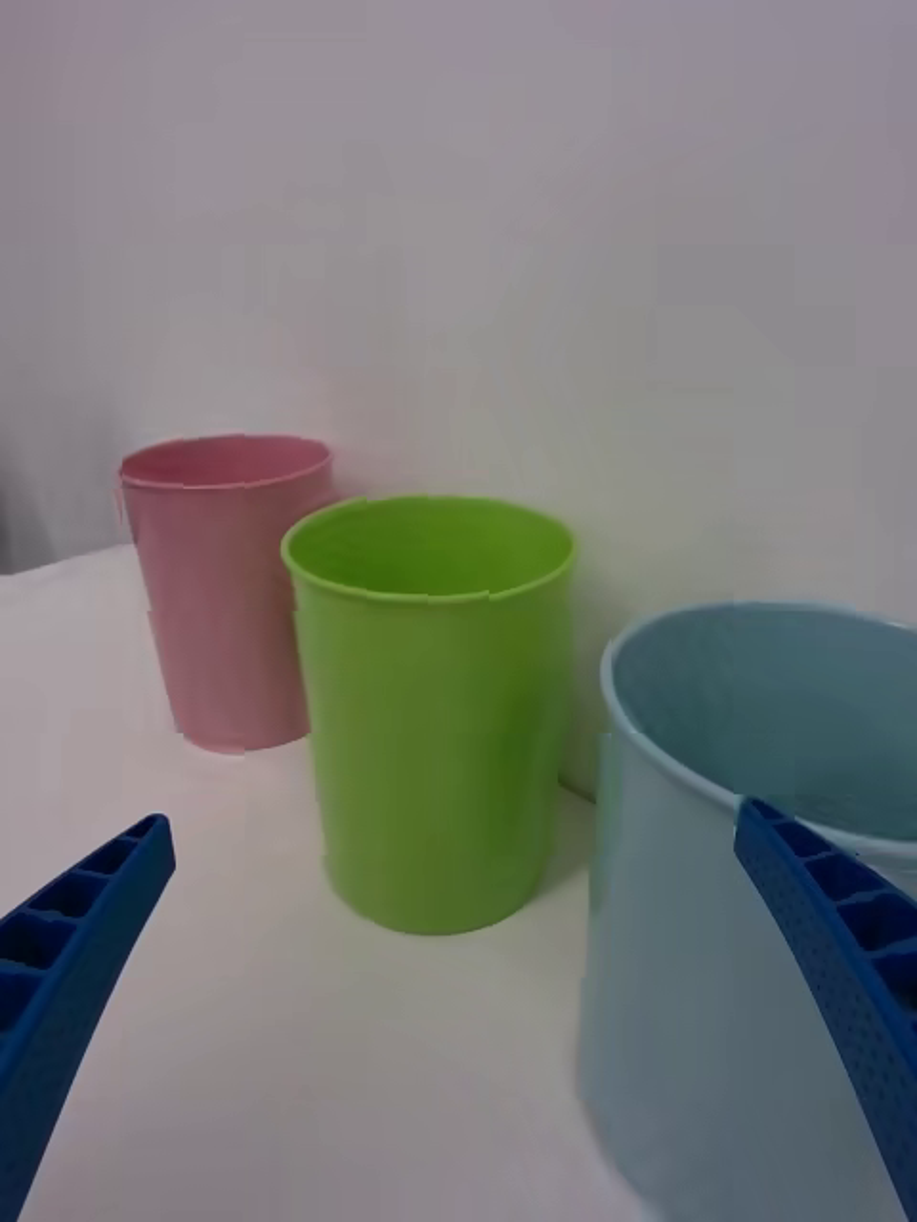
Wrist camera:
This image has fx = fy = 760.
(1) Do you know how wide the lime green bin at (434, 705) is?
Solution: It measures about 5.6 inches.
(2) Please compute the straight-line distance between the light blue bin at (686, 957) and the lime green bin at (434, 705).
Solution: My estimate is 6.4 inches.
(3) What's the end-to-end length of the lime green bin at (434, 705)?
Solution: Around 10.4 inches, longest side.
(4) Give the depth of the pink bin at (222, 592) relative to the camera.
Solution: Roughly 21.5 inches from the viewpoint.
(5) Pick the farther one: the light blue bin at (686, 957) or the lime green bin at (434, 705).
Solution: The lime green bin is deeper.
